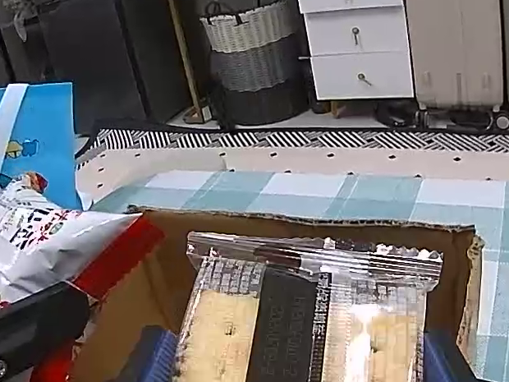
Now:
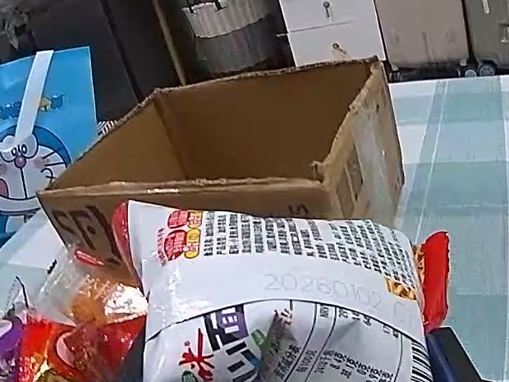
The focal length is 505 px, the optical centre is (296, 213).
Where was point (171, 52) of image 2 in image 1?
[184, 63]
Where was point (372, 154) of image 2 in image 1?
out of view
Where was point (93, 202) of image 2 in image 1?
out of view
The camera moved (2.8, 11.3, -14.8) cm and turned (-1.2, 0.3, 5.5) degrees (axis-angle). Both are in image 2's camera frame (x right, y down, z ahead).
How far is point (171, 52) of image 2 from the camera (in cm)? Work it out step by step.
Same point in image 1: (184, 63)
Lens distortion: too large to triangulate
Depth by eye ≈ 264.2 cm
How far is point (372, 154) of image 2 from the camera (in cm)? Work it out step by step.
Same point in image 1: out of view, so can't triangulate
Depth by eye ≈ 30.9 cm
